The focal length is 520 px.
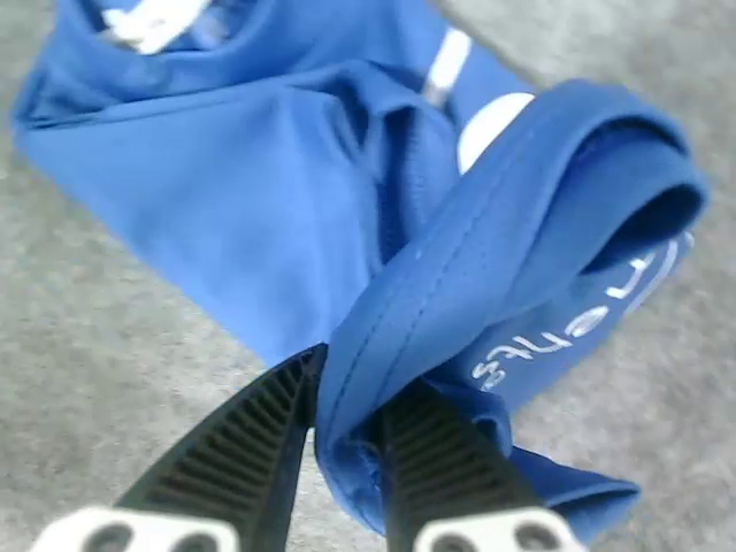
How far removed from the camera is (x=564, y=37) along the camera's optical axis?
0.523ft

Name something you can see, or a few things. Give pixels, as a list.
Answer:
- half-folded blue cloth shirt (231, 196)

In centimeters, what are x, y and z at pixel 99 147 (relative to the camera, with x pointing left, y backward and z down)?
(8.7, -16.2, -4.0)

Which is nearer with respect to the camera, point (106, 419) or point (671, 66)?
point (671, 66)

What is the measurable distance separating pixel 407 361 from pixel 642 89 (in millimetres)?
124

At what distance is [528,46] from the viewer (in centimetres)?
16.1

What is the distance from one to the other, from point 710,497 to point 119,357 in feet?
0.86

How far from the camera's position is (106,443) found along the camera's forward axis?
0.22 metres

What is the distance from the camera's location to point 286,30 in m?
0.15

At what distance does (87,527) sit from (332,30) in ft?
0.46

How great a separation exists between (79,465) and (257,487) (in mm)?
185

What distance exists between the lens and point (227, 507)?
80 mm

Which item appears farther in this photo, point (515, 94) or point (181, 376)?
point (181, 376)

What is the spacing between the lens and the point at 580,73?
0.537 feet

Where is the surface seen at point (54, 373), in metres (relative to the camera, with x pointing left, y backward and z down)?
(0.129, -0.207, 0.038)

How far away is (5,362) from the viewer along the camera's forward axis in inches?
8.04

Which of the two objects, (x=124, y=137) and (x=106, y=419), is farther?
(x=106, y=419)

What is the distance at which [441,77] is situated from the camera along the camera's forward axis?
0.16m
